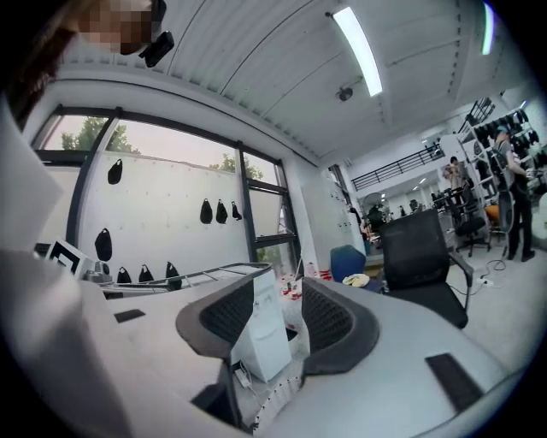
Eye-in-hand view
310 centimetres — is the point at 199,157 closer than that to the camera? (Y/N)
Y
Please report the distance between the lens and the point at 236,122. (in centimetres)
148.1 centimetres
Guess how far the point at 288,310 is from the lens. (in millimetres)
1031 millimetres
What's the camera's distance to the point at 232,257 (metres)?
1.325 metres
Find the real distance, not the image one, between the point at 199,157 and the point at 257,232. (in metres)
1.193 metres
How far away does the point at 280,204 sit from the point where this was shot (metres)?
2.206 metres
